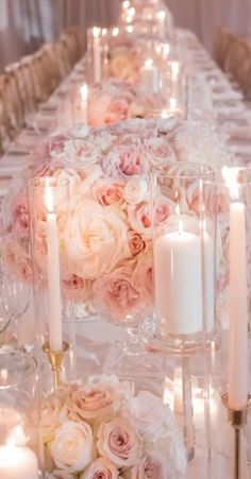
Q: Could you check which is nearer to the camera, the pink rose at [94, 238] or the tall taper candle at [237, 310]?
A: Should be the tall taper candle.
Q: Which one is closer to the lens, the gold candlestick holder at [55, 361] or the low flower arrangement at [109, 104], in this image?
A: The gold candlestick holder is in front.
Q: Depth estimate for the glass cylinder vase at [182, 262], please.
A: Looks like 172 cm.
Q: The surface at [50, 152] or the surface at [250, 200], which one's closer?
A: the surface at [250, 200]
